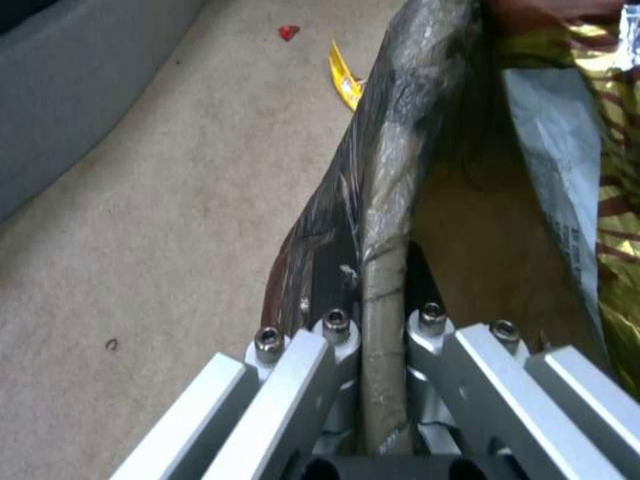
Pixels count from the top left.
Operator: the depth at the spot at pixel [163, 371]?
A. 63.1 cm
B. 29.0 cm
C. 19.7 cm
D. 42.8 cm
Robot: D
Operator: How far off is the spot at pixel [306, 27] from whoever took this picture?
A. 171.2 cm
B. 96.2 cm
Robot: B
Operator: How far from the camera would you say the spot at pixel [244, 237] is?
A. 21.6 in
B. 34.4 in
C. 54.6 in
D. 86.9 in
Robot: A
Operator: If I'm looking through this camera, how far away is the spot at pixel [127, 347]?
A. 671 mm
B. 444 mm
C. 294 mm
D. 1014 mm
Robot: B
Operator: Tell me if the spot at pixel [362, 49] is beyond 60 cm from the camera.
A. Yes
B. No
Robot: A
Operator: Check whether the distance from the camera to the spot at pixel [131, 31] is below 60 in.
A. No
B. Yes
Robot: B
